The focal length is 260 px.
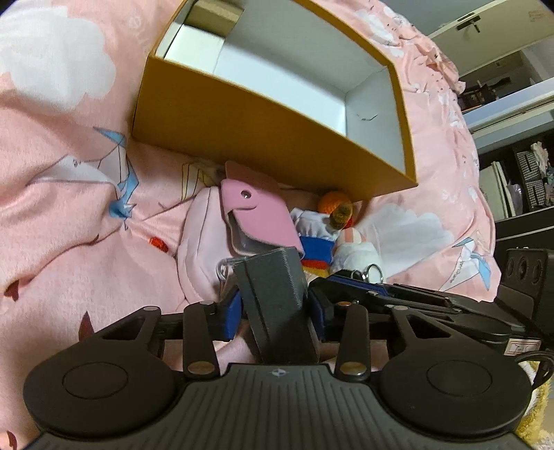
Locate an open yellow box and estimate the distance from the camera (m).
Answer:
(263,138), 0.214 m

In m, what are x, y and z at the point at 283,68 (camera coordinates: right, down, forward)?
(0.008, -0.243, 0.333)

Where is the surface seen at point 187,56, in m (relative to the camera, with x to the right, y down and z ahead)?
(-0.099, -0.191, 0.223)

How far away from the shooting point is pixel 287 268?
0.129 metres

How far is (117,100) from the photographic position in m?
0.151

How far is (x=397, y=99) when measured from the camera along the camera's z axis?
30.7 centimetres

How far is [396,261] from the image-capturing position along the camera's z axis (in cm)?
34.5

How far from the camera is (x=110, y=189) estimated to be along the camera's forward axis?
152mm

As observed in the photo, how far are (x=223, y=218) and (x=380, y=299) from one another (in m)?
0.148

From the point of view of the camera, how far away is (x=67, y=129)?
0.113 m

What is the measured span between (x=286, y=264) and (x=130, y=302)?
96 mm

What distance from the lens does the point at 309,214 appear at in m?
0.280

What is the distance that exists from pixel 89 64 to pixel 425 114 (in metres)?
0.540

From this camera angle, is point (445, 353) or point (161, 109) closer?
point (445, 353)

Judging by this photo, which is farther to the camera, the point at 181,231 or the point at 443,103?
the point at 443,103

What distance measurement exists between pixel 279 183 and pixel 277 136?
9.6 centimetres

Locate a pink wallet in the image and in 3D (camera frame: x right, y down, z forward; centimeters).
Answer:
(256,218), at (-1.9, -1.1, 22.9)

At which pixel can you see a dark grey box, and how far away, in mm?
[277, 298], 127 mm

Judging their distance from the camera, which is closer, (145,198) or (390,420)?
(390,420)

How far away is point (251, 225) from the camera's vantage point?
0.219 m
